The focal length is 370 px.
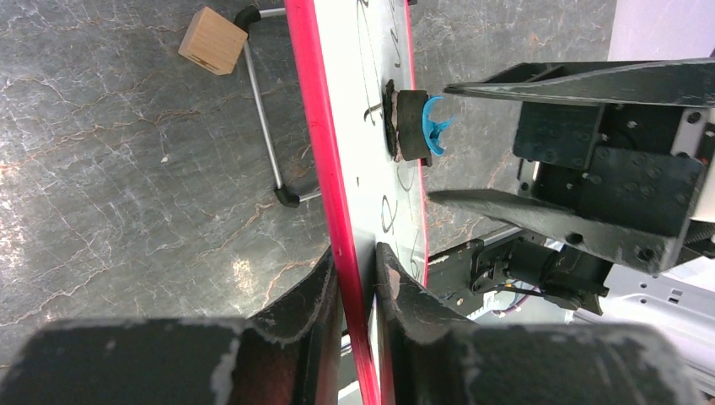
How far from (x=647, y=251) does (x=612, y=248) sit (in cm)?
1.5

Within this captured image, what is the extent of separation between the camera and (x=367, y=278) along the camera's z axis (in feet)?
0.410

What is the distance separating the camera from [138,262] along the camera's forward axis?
10.30 inches

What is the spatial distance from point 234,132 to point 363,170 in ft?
0.610

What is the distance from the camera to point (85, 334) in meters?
0.034

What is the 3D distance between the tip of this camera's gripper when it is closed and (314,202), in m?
0.198

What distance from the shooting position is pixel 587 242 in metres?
0.197

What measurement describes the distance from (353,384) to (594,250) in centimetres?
31.9

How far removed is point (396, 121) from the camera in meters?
0.182

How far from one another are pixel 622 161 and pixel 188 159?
279 millimetres

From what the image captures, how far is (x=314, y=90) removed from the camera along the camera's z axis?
3.77 inches

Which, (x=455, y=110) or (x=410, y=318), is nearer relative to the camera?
(x=410, y=318)

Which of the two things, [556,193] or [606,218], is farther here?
[556,193]

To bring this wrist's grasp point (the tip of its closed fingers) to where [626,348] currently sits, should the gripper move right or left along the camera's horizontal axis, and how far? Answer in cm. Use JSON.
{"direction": "right", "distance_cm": 2.6}

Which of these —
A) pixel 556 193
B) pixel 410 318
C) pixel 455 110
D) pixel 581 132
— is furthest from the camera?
pixel 455 110

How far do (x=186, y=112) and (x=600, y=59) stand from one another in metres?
0.702

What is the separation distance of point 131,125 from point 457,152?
342 mm

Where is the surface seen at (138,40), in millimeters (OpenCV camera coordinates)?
(-144, -104, 232)

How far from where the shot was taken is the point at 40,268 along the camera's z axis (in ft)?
0.748

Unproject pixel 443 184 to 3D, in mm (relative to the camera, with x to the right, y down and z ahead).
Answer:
(98, -24, 448)

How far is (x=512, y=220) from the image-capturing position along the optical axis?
0.663ft

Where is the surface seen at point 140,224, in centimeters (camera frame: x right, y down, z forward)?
(-15.8, 1.5, 25.7)

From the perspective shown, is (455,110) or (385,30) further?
(455,110)

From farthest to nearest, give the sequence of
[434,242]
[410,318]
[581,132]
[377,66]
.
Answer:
[434,242]
[581,132]
[377,66]
[410,318]

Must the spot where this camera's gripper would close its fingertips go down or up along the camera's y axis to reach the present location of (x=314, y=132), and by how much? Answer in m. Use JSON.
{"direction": "up", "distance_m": 0.038}

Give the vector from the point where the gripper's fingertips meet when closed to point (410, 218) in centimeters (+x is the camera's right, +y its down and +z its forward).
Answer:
(3.2, -0.9, 8.6)

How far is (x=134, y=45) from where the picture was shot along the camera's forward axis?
0.231m
